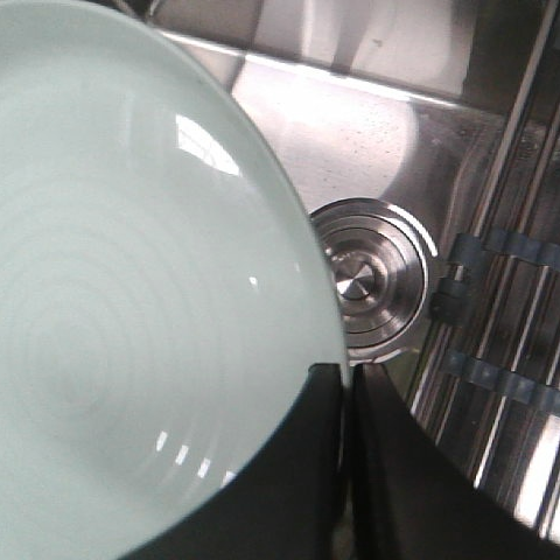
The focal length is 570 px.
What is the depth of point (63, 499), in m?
0.16
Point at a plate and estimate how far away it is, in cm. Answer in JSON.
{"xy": [118, 293], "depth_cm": 14.6}
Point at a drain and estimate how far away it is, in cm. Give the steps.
Position in the image: (372, 281)
Edge pixels: (363, 198), (403, 342)
Size in pixels = √((403 − 363)² + (342 − 198)²) = 149 px
Real size ≈ 12.6 cm
Distance from the camera = focal length × real size / size in pixels = 570 × 12.6 / 149 = 48.2 cm
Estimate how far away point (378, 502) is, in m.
0.07
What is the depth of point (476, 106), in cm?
46.1
